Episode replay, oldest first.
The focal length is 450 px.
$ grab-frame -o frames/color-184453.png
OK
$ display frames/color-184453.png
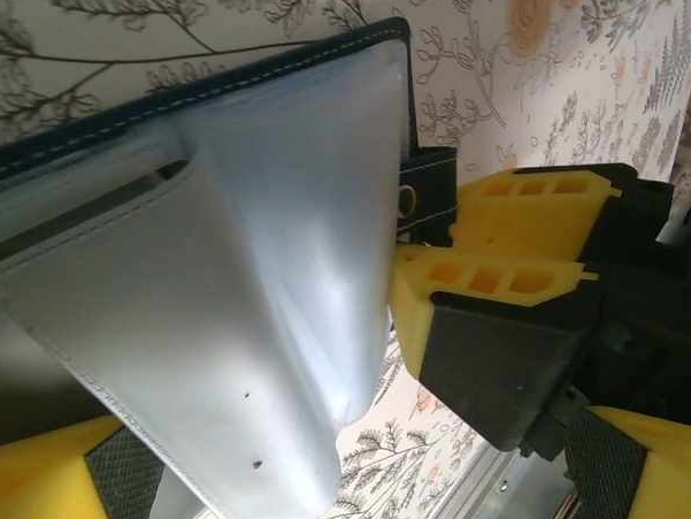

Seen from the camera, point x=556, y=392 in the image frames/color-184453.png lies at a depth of 0.109 metres.
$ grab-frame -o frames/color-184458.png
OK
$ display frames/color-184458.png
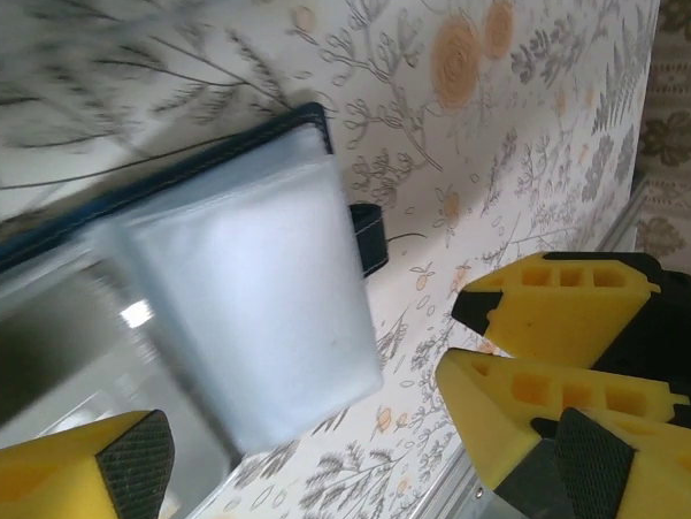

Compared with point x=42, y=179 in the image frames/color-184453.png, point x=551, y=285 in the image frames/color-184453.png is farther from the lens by 0.030 metres.
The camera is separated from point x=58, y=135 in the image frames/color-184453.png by 0.080 metres.
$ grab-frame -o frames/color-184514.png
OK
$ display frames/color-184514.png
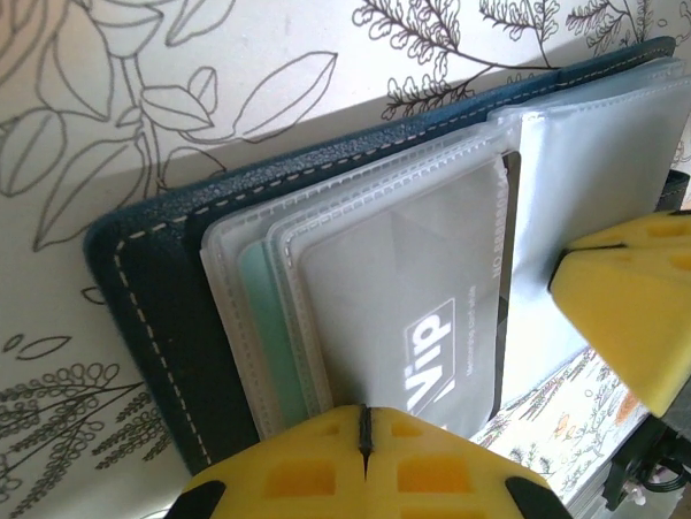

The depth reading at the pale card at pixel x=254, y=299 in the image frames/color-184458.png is 0.129 metres.
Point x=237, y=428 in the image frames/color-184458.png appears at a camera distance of 0.145 metres.
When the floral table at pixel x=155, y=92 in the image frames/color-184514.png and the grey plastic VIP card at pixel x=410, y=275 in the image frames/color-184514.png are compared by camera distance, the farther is the grey plastic VIP card.
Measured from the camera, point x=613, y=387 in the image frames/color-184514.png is 0.243 metres away.
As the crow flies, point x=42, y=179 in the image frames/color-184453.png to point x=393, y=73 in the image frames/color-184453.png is 0.083 metres.
